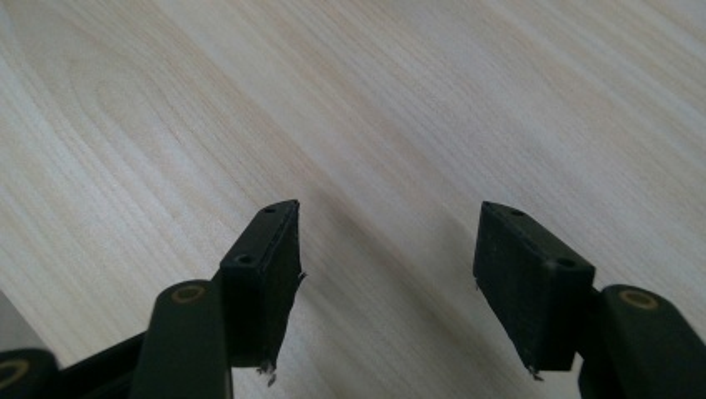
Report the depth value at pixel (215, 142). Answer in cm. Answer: 12.4cm.
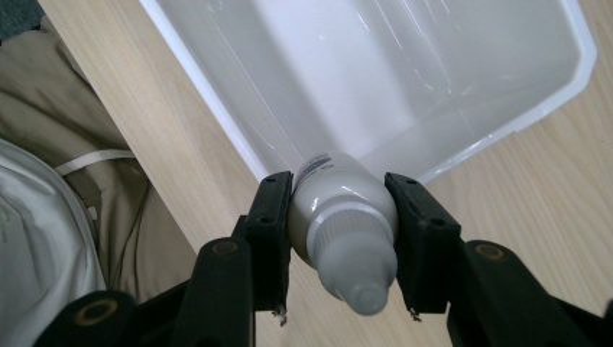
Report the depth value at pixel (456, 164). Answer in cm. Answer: 16.4cm.
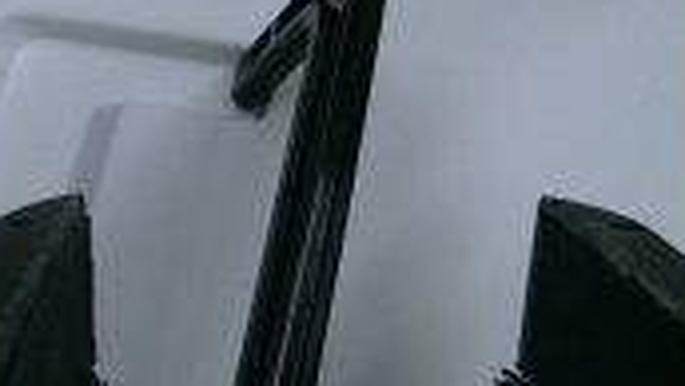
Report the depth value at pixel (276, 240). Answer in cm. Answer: 11.4cm.
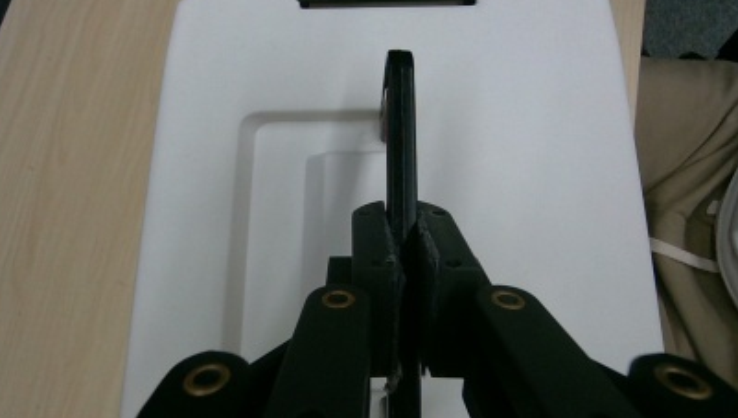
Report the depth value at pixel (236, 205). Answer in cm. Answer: 19.7cm.
